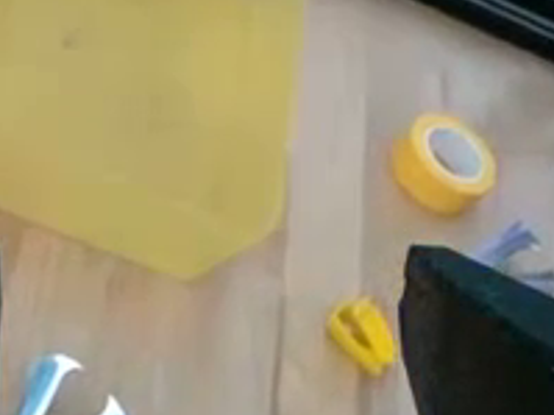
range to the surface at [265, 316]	19.0 inches
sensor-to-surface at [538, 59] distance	29.3 inches
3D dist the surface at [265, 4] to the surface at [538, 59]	10.5 inches
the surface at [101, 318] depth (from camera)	17.1 inches
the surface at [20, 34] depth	19.6 inches
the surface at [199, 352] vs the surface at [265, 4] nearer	the surface at [199, 352]
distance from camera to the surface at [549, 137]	27.3 inches
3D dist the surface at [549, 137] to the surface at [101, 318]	15.5 inches
